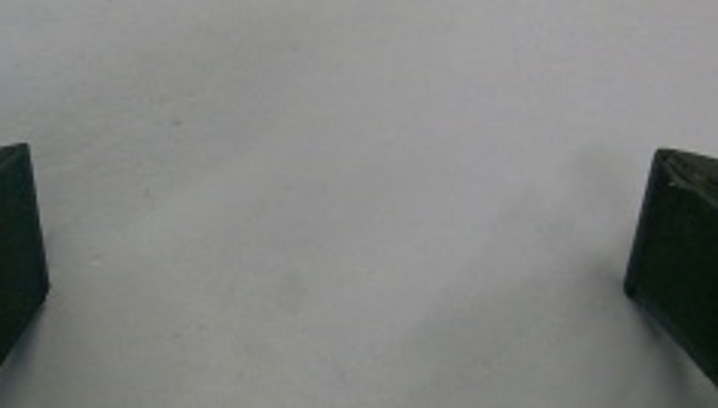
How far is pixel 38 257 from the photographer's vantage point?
0.090m

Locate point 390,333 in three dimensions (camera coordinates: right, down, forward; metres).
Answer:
(0.005, 0.019, 0.100)

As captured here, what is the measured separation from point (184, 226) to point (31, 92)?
3.9 centimetres

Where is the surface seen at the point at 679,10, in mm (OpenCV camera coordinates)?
(62, -38, 135)

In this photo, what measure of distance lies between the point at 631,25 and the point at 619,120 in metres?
0.023

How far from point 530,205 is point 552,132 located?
0.016m

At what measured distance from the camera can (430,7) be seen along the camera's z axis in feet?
0.423

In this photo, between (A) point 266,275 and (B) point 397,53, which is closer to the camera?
(A) point 266,275

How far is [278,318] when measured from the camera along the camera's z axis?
99 millimetres

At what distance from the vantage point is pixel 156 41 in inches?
4.69

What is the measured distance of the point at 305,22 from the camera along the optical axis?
0.124 m

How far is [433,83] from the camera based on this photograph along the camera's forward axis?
121mm

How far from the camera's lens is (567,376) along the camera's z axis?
100mm

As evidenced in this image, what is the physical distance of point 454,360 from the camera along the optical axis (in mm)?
100

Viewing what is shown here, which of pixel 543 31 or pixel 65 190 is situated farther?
pixel 543 31

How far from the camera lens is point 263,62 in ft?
0.392

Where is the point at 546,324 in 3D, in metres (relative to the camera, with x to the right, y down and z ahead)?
(0.028, 0.018, 0.104)

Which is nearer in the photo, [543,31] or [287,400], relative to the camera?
[287,400]

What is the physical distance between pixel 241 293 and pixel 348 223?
0.80 inches

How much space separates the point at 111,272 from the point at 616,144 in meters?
0.088

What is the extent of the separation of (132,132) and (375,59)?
1.80 inches
